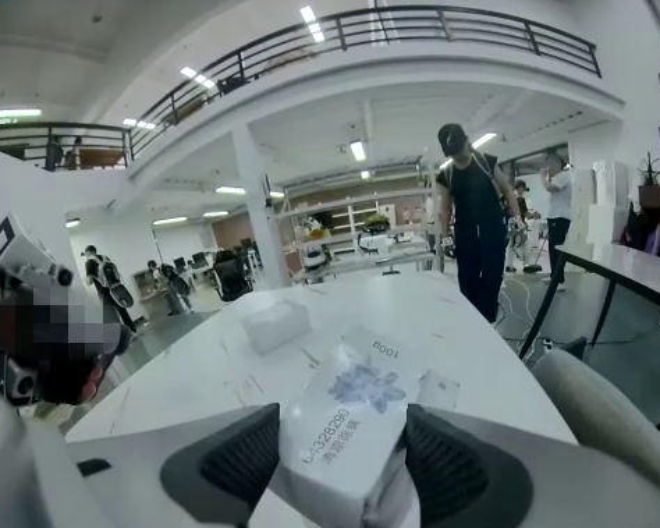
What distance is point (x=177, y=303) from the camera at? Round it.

4.0 meters

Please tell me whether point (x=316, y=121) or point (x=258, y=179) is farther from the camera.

Point (x=316, y=121)

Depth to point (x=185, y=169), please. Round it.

3.4 meters

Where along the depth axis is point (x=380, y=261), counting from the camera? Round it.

2.6 meters

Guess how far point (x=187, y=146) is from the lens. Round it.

2.6 meters

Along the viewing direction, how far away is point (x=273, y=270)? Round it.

2.7 meters

